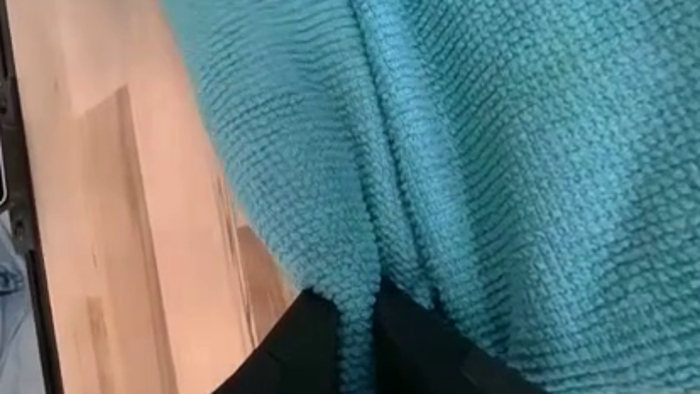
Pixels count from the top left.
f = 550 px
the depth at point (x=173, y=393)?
approx. 17.4cm

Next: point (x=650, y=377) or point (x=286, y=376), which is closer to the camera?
point (x=286, y=376)

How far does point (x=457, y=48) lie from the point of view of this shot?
approx. 10.7cm

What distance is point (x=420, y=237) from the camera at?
approx. 10.8cm

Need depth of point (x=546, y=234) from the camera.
approx. 9.7cm

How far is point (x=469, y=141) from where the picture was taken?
approx. 10.7cm

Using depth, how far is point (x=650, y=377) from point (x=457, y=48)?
approx. 6.5cm

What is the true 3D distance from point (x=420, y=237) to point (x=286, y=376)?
approx. 4.9cm

